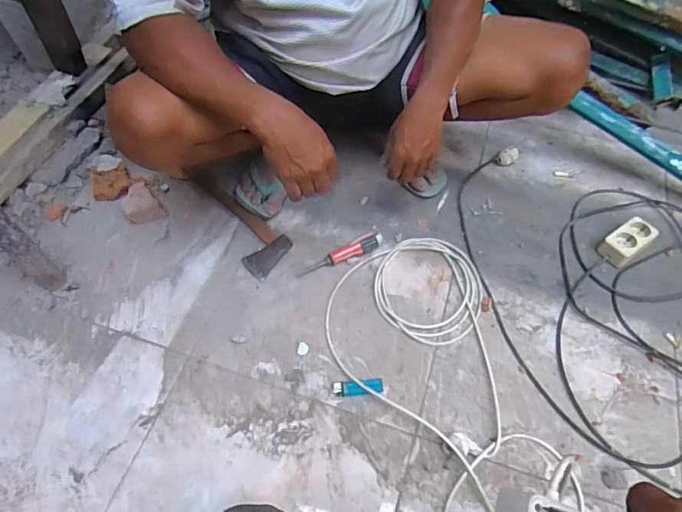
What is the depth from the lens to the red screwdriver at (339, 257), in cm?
89.3
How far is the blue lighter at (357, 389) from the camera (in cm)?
76.2
